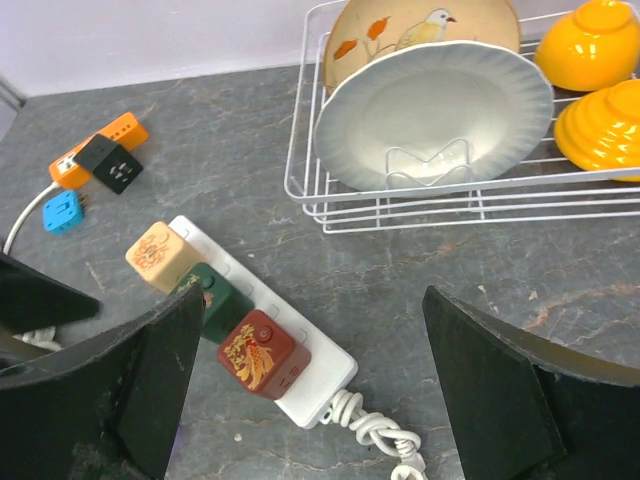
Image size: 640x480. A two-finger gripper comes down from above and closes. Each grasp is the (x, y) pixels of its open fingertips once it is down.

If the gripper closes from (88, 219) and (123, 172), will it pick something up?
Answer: No

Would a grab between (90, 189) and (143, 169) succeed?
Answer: No

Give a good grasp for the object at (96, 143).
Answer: [[84, 175], [136, 154]]

